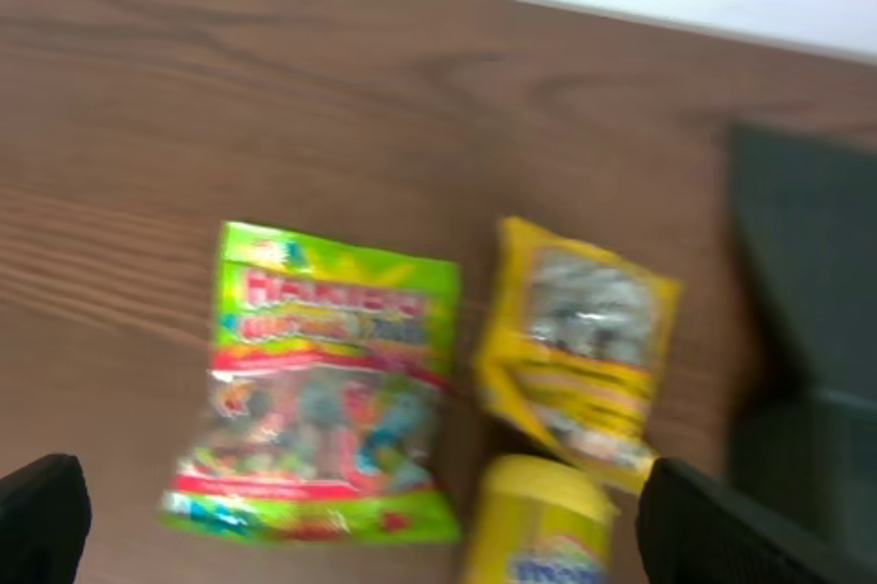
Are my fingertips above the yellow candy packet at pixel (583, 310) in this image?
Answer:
No.
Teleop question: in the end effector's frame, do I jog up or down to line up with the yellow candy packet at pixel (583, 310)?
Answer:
For pointing at the yellow candy packet at pixel (583, 310), the required vertical shift in gripper coordinates is down.
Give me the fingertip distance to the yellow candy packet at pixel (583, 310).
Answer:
The yellow candy packet at pixel (583, 310) is 27 centimetres away.
